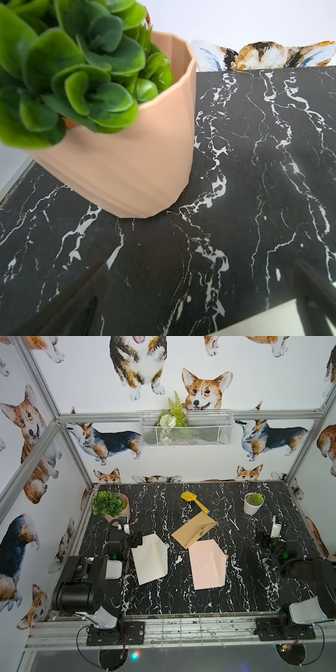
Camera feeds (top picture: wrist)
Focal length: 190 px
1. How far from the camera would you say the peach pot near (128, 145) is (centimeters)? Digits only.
10.9
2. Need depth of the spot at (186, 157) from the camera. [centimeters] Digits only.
15.7
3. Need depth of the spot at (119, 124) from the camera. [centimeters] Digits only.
8.7
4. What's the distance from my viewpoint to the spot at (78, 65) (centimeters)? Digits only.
7.5
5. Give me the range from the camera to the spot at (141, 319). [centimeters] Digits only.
14.8
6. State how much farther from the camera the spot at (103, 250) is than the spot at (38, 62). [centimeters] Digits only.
11.4
